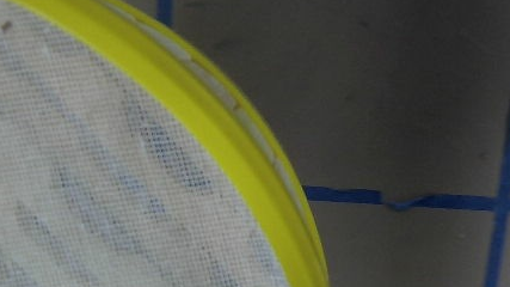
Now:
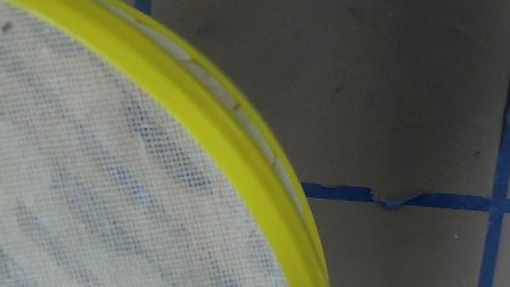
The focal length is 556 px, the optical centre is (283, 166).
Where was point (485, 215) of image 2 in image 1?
[490, 215]
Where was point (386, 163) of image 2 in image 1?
[395, 166]
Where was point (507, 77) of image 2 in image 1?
out of view
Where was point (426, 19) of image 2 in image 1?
[432, 29]
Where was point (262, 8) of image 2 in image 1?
[275, 22]
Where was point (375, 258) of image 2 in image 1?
[386, 257]
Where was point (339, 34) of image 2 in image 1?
[349, 44]
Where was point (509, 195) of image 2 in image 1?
out of view
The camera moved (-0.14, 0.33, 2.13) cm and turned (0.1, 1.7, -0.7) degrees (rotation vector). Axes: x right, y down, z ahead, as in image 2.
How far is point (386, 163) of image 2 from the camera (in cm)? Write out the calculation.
Same point in image 1: (395, 166)
Lens distortion: small
Without the rotation = (395, 166) rotated by (-0.1, -1.7, 0.7) degrees = (378, 168)
Shift in x = 378 - 386 = -8 px, too small to triangulate
Depth by eye ≈ 36.1 cm
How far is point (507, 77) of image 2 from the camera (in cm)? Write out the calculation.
Same point in image 1: out of view, so can't triangulate
Depth by eye ≈ 35.2 cm
